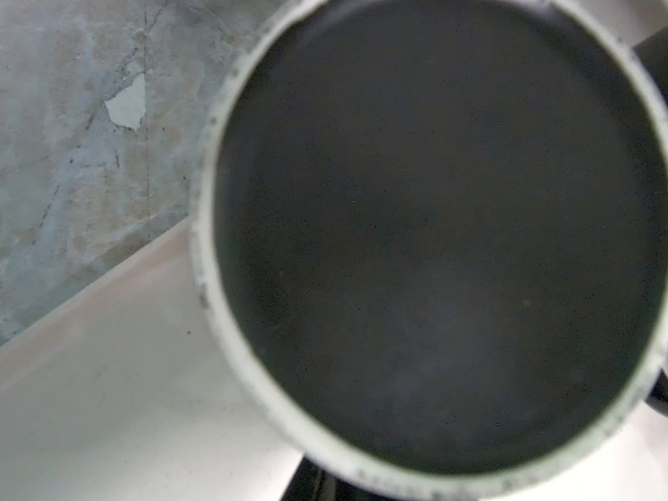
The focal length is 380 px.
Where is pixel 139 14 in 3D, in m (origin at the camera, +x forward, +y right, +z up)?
(0.160, -0.077, 0.089)

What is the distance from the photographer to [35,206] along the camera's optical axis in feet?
0.513

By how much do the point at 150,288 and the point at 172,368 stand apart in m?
0.029

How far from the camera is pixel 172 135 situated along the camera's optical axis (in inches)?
6.22

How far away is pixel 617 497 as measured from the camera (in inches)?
5.82

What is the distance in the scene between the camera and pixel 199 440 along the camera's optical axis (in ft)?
0.490

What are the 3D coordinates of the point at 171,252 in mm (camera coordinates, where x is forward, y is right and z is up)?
(149, -59, 0)

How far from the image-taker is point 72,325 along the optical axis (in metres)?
0.147

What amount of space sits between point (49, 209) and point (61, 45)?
61 millimetres

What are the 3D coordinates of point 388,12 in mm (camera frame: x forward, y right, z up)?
(58, 9, 35)

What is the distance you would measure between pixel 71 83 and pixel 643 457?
0.885 ft

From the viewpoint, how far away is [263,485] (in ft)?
0.487

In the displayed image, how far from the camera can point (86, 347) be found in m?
0.151

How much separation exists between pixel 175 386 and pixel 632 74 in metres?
0.159

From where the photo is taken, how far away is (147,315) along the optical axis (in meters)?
0.152

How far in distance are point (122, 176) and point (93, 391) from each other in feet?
0.244

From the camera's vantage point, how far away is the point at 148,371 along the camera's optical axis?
151 millimetres

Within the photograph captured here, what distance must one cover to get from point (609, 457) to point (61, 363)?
21.4 cm
